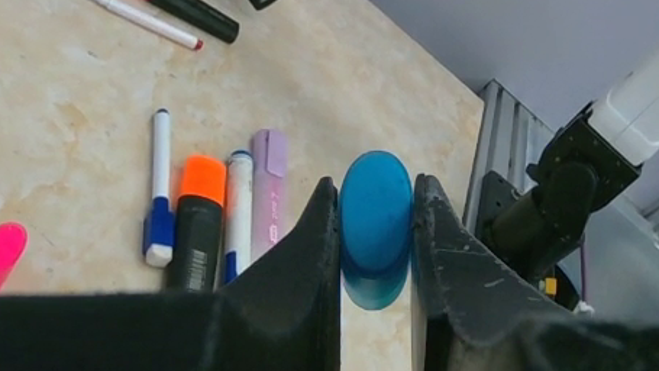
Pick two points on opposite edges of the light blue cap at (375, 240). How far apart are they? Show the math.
Real span ≈ 3.2 cm
Edge pixels: (375, 151), (375, 309)
Span in pixels = 309 - 151 = 158 px
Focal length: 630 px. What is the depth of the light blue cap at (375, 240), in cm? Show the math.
Depth = focal length · real span / span in pixels = 630 · 3.2 / 158 = 12.8 cm
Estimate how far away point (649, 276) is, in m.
0.732
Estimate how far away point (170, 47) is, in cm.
45.9
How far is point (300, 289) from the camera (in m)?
0.083
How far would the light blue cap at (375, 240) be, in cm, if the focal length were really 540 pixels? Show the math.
Depth = focal length · real span / span in pixels = 540 · 3.2 / 158 = 10.9 cm
